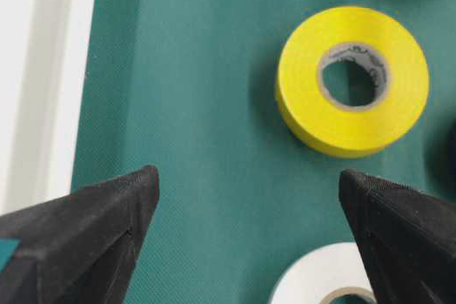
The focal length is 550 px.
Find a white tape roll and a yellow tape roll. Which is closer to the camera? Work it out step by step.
White tape roll: pixel (329, 273), depth ≈ 24.9 cm
Yellow tape roll: pixel (360, 35), depth ≈ 27.5 cm
Comparison: 24.9 < 27.5
Answer: white tape roll
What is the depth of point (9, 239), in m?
0.09
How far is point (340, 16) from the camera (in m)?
0.28
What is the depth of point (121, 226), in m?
0.13
